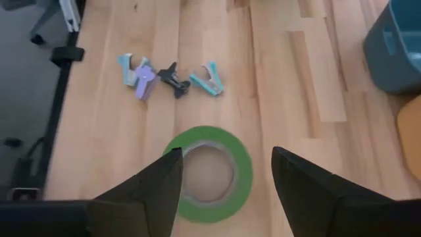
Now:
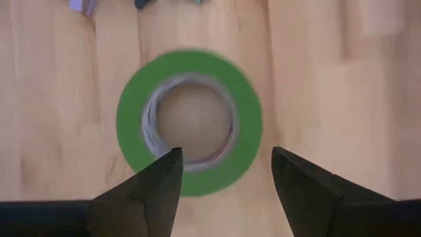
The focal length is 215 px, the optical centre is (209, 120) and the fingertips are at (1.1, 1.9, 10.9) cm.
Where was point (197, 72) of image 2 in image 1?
[211, 139]
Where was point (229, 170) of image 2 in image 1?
[230, 204]
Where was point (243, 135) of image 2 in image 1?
[239, 182]
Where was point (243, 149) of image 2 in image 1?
[239, 189]
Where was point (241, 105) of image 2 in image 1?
[239, 161]
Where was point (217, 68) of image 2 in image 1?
[225, 140]
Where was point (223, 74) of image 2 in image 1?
[229, 143]
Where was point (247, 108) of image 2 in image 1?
[242, 164]
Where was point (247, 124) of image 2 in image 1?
[242, 173]
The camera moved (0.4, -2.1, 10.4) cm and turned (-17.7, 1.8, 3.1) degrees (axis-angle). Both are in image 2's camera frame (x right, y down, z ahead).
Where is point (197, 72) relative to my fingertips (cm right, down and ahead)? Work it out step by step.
Same point in image 1: (211, 139)
Lens distortion: small
Without the rotation = (211, 139) rotated by (17.7, -1.8, -3.1) degrees = (203, 72)
Shift in x = 203 − 197 = 6 px, too small to triangulate
Estimated depth ≈ 17.1 cm
Right of the camera = (x − centre x) × depth / focal length = (197 − 209) × 17.1 / 215 = -1.0 cm
Down from the camera = (y − centre y) × depth / focal length = (72 − 120) × 17.1 / 215 = -3.8 cm
Offset = (right, down, depth) − fingertips = (-1.0, -3.8, 17.1) − (1.1, 1.9, 10.9) = (-2.1, -5.7, 6.2) cm
Would closing now pinch that exact spot? no
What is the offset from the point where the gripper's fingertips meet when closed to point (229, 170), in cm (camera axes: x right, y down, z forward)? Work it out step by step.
Same point in image 1: (230, 204)
Lens distortion: small
Without the rotation = (230, 204) rotated by (17.7, -1.8, -3.1) degrees = (224, 133)
Shift in y = 133 − 170 = -37 px
Pixels from centre = 133 − 120 = 13 px
Depth = (focal length × move down − pixels from centre × move ahead) / shift = (215 × (-2.1) − 13 × 10.4) / (-37) = (-451.5 − 135.2) / (-37) = -586.7 / (-37) = 15.9 cm
Right of the camera = (x − centre x) × depth / focal length = (229 − 209) × 15.9 / 215 = 1.5 cm
Down from the camera = (y − centre y) × depth / focal length = (170 − 120) × 15.9 / 215 = 3.7 cm
Offset = (right, down, depth) − fingertips = (1.5, 3.7, 15.9) − (1.1, 1.9, 10.9) = (0.4, 1.8, 5.0) cm
Would closing now pinch that exact spot? no
